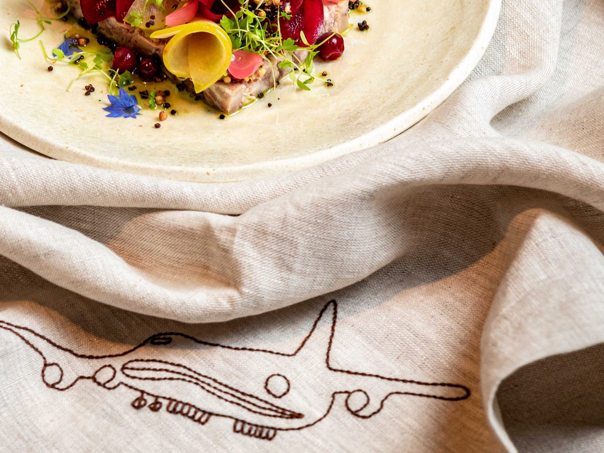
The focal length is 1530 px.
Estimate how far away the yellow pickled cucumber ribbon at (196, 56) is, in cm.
62.5
